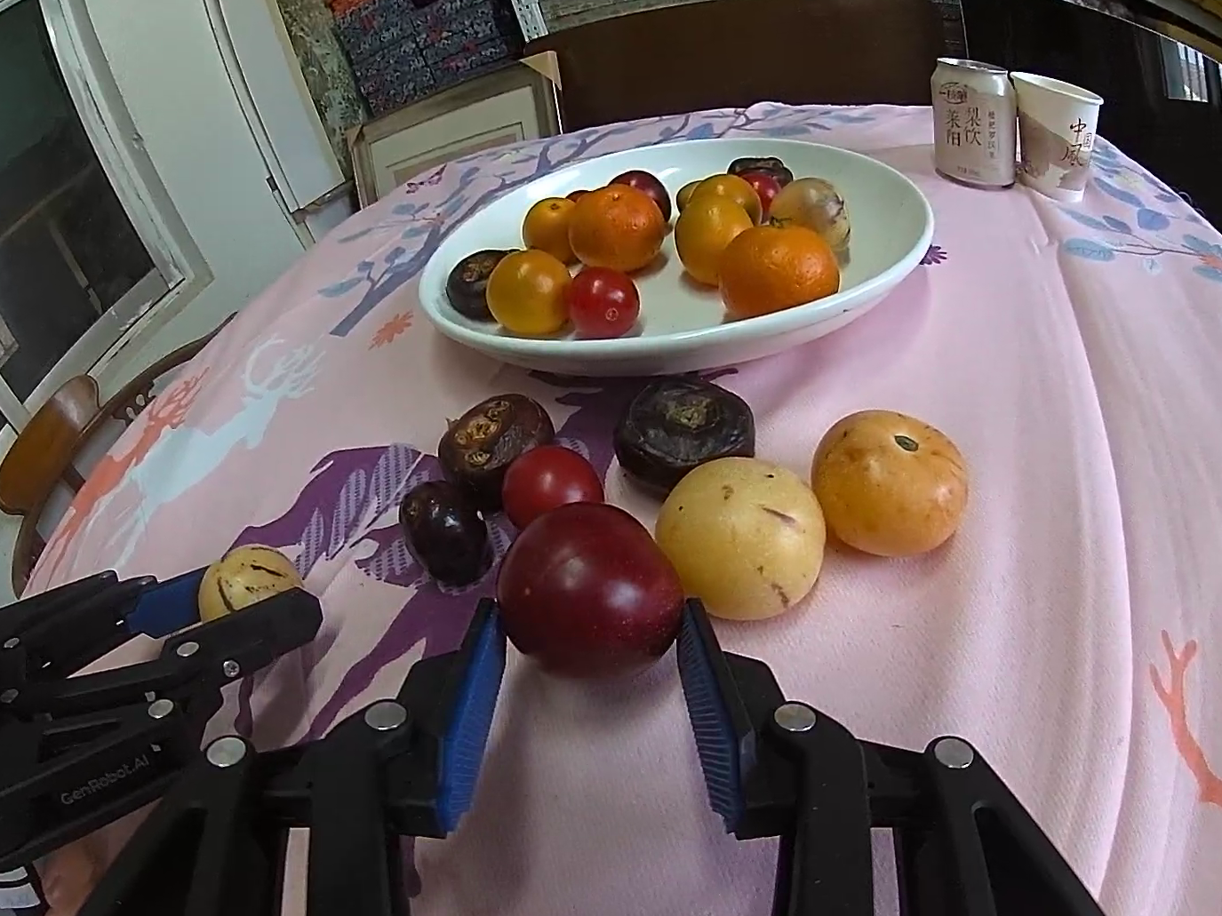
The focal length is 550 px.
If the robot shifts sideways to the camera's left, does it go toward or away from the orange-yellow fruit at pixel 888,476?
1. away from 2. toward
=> 1. away from
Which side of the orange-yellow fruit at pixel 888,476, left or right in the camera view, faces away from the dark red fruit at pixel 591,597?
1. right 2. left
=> 1. right
